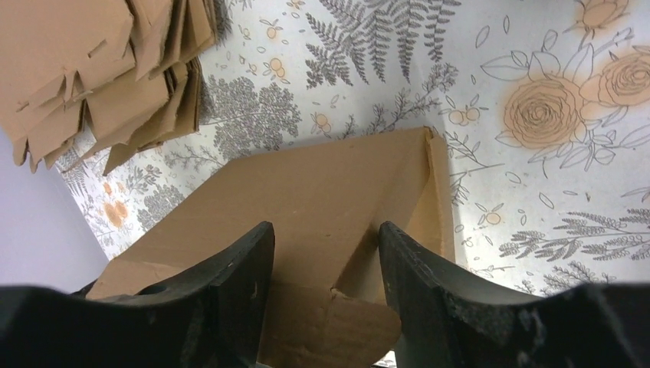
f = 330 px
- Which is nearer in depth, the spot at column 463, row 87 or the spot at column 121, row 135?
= spot at column 463, row 87
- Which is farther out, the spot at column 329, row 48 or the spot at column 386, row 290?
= spot at column 329, row 48
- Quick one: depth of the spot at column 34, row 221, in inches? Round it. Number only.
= 25
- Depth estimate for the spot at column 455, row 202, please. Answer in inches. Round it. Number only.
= 10
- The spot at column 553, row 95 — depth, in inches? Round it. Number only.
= 7
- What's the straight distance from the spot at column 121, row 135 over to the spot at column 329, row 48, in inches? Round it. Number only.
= 8
